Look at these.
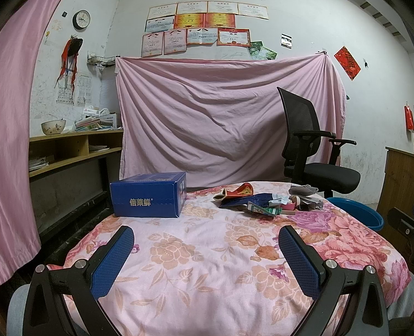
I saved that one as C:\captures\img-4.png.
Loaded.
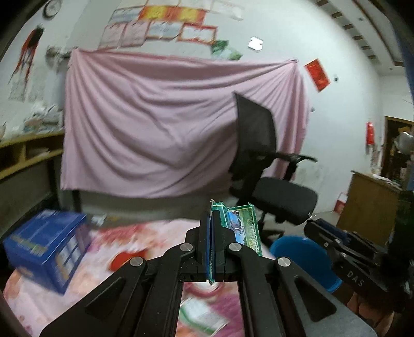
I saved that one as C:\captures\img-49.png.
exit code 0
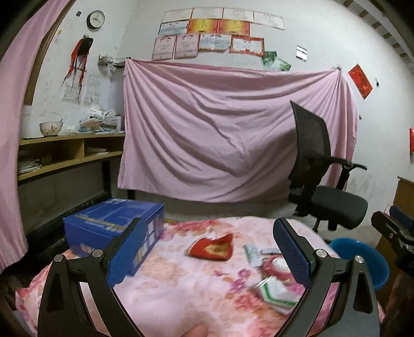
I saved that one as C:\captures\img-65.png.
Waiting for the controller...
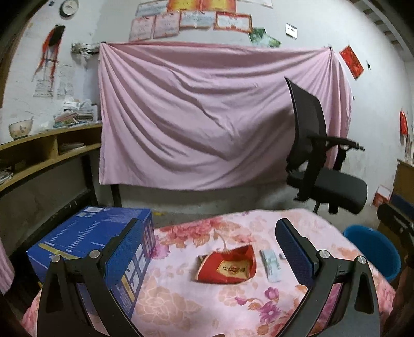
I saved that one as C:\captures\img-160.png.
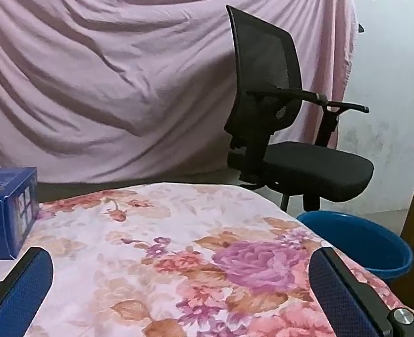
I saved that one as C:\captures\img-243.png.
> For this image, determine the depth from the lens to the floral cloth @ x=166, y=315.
24.6 cm
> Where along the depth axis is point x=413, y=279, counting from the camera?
86.5 cm
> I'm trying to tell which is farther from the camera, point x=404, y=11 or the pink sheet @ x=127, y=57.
Point x=404, y=11
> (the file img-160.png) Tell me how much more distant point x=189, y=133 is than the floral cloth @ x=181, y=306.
81.9 cm
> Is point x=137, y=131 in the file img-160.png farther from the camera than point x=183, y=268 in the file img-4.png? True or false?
True
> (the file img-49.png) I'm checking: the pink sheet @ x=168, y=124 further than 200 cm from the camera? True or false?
False
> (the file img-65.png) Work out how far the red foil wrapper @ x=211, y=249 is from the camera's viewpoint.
27.5 cm
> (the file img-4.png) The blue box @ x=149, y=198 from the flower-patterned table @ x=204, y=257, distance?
16.5 cm
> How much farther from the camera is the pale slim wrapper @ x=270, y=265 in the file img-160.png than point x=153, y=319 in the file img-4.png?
10.1 cm
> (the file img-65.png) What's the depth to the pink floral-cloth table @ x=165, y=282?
19.8 cm
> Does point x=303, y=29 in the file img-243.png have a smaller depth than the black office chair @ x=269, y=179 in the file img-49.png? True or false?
False
